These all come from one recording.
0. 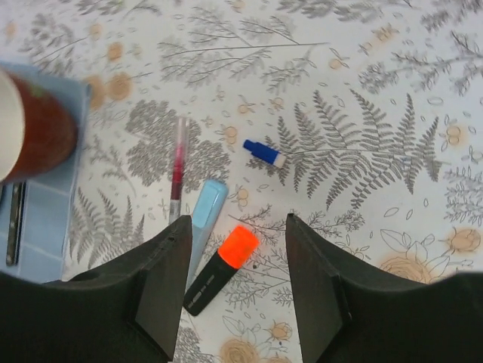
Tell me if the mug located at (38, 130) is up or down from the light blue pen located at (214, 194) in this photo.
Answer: up
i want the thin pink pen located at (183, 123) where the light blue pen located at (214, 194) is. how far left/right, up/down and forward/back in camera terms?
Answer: right by 1.3in, then down by 2.8in, then back by 0.8in
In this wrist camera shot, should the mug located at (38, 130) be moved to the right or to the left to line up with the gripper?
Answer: right
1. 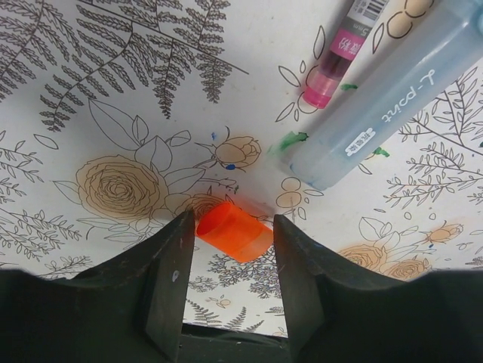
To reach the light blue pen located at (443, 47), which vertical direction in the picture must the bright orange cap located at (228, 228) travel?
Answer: up
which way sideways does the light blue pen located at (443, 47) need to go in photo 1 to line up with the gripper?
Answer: left
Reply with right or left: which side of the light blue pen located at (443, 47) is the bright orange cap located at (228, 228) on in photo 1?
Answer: left
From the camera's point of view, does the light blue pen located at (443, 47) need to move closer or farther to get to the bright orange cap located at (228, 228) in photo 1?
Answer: farther
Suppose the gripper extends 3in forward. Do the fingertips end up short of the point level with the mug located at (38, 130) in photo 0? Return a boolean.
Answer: true
